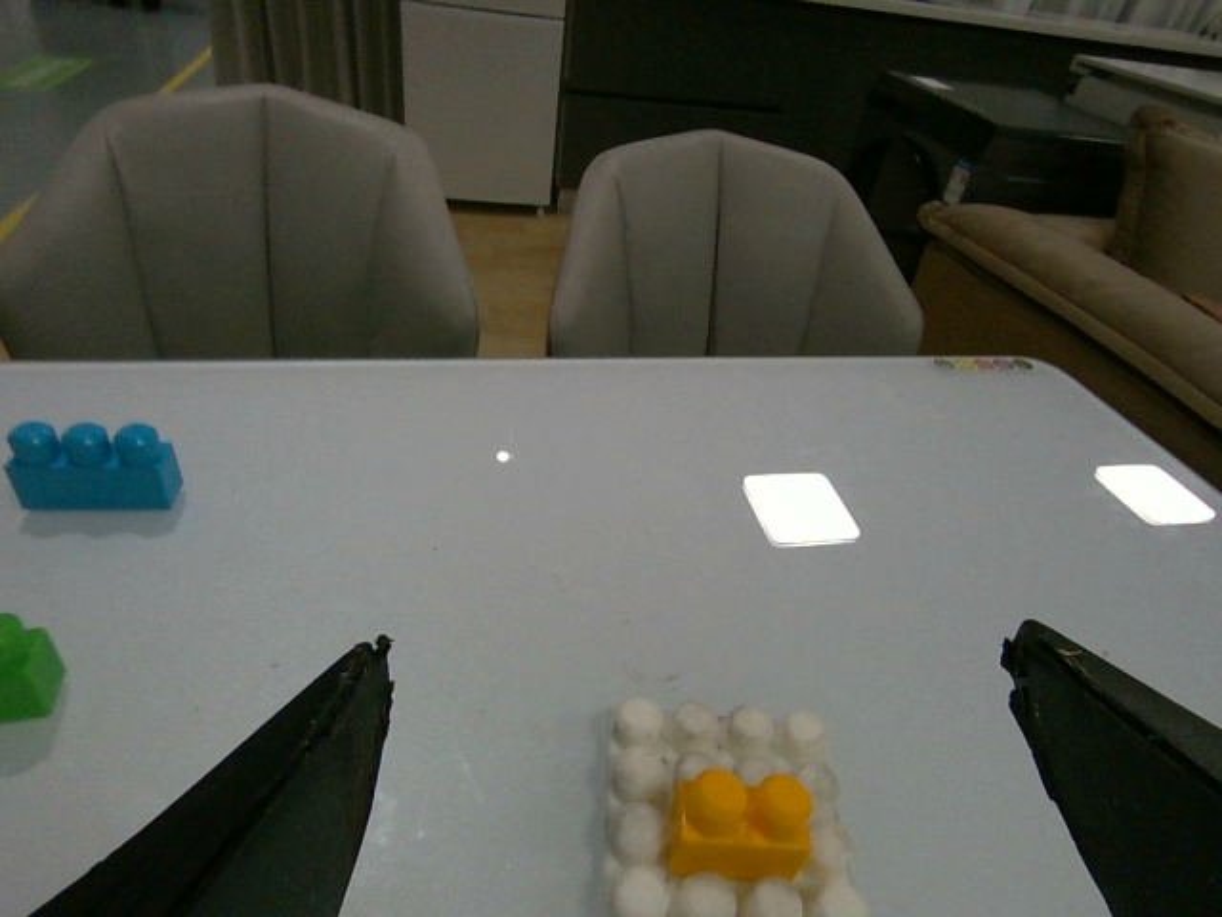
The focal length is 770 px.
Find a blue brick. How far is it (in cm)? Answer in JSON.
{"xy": [94, 469], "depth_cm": 51.1}
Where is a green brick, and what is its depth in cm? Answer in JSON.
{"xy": [23, 669], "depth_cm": 38.7}
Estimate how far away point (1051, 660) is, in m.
0.092
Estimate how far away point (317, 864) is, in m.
0.080
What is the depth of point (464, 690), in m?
0.458
